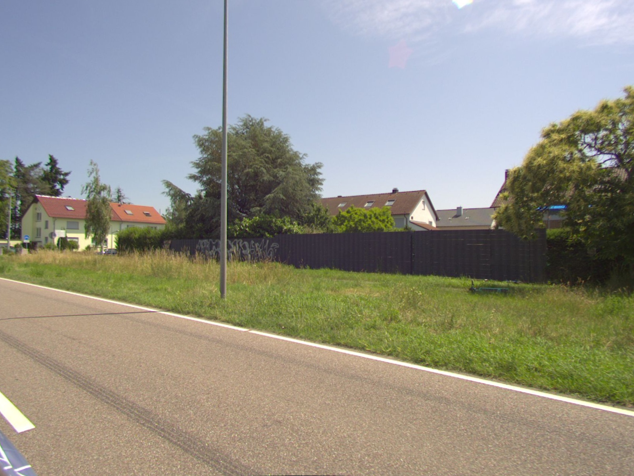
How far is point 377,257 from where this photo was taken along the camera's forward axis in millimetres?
19728

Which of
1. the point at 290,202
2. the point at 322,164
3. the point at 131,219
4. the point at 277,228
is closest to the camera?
the point at 277,228

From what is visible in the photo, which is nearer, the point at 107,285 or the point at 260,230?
the point at 107,285

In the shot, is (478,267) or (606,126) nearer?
(606,126)

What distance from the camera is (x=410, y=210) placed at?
52461 mm

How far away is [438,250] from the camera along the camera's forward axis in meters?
17.7

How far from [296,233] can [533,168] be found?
17049mm

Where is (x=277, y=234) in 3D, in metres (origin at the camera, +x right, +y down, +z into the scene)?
(-2.61, -0.26, 26.18)

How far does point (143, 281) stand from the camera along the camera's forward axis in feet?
50.7

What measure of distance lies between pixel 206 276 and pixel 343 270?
26.6 feet

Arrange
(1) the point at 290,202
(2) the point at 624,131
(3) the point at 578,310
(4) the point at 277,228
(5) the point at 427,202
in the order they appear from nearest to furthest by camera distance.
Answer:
(3) the point at 578,310 < (2) the point at 624,131 < (4) the point at 277,228 < (1) the point at 290,202 < (5) the point at 427,202

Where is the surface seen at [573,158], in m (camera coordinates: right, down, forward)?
(6.62, -2.00, 10.46)

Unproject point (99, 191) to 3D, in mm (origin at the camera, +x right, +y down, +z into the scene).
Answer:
(-26347, -5473, 46991)

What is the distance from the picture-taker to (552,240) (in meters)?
15.0

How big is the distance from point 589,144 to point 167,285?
14.3 meters

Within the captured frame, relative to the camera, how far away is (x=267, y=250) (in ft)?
81.8

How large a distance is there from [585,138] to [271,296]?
980 cm

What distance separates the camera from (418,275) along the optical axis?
18310mm

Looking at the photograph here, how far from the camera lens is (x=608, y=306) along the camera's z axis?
292 inches

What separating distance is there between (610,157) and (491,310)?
7355mm

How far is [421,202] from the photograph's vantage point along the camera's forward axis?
5555 centimetres

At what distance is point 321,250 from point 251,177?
8.83 meters

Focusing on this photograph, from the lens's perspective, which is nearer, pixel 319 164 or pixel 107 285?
pixel 107 285
